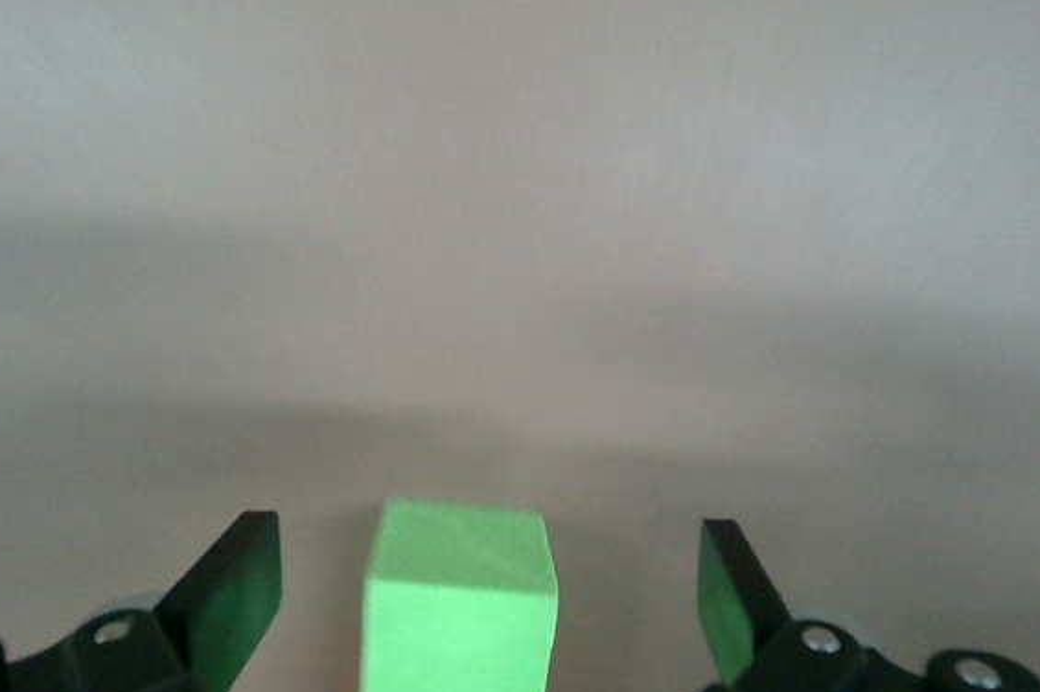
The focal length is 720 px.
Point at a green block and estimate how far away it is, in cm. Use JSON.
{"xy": [461, 606], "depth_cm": 22.3}
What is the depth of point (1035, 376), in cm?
29.8
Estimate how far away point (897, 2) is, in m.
0.276
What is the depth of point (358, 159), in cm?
26.6
